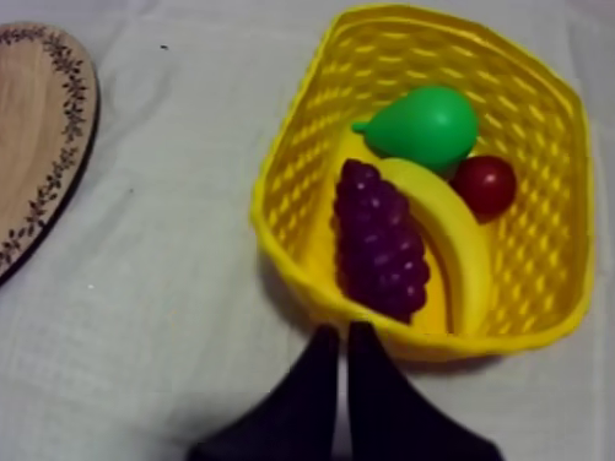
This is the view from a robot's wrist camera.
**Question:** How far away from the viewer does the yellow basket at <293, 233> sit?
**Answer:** Its depth is about 27.5 centimetres.

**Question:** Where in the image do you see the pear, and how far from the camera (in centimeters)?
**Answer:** <425, 124>, 31.0 centimetres

